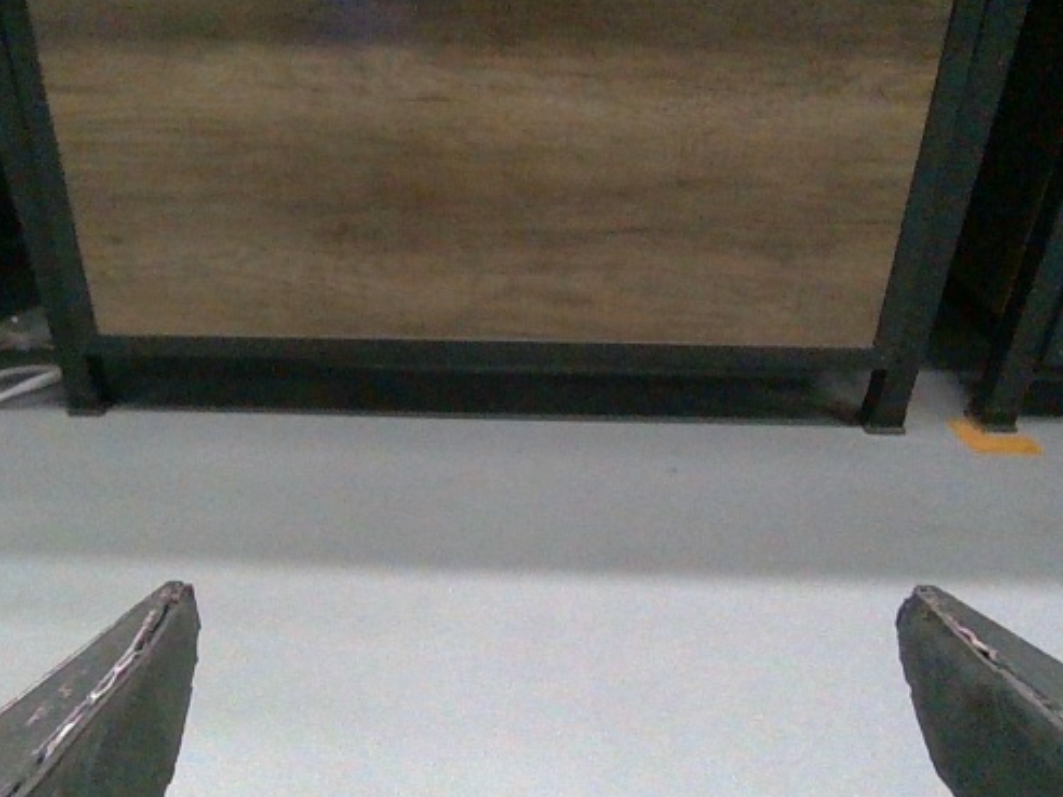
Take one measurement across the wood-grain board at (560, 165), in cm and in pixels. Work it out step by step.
Physical size ≈ 94.3 cm
Opposite edges: (63, 165), (912, 165)
Apparent size = 912 - 63 = 849 px
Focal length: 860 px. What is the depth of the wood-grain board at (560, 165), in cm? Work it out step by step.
Distance from the camera = focal length × physical size / apparent size = 860 × 94.3 / 849 = 95.5 cm
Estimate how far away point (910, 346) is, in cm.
103.8
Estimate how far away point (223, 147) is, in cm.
95.6
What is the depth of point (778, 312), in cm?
102.0
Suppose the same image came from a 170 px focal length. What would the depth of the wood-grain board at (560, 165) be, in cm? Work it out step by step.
Distance from the camera = focal length × physical size / apparent size = 170 × 94.3 / 849 = 18.9 cm
